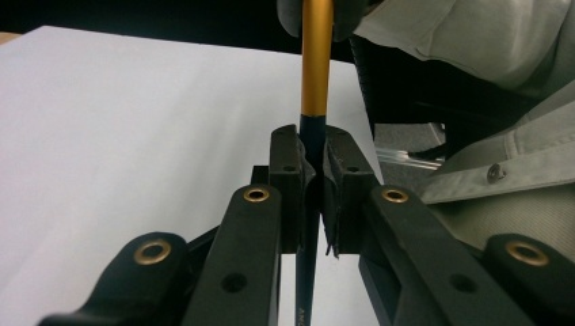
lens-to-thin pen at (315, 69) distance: 0.089 m
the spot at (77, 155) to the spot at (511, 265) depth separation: 0.204 m
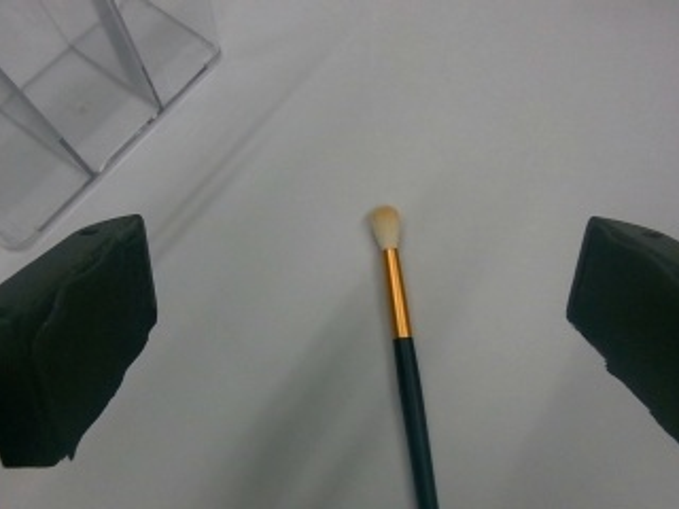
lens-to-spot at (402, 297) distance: 0.179 m
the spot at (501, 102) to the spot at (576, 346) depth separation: 0.035 m
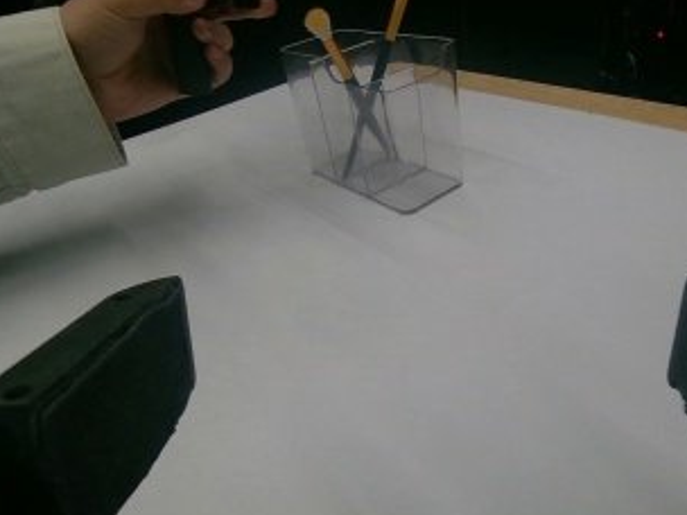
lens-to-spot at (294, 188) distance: 0.404 m
